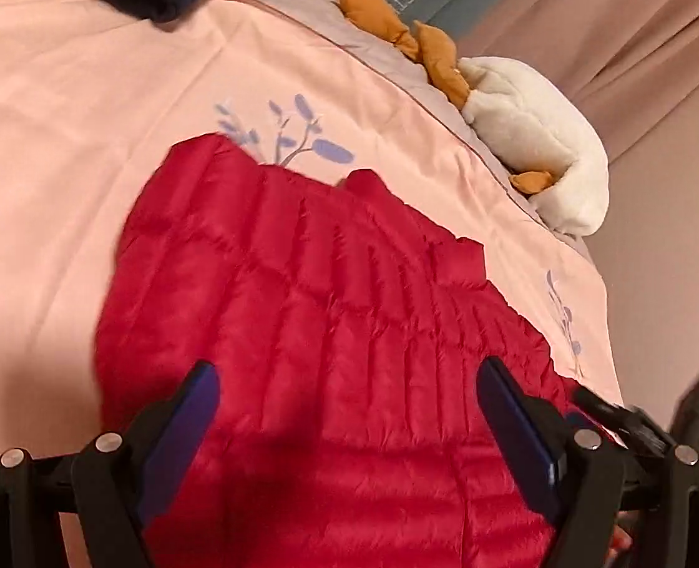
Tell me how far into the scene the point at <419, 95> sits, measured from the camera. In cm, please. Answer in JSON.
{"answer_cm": 51.6}
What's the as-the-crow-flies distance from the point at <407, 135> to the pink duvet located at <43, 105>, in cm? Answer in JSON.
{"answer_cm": 45.2}
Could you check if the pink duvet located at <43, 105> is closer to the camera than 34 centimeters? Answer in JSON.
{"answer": true}
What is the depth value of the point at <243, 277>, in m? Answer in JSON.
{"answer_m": 0.209}
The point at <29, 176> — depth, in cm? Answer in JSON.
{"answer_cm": 16.9}
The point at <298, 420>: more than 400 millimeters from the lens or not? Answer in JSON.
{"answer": false}
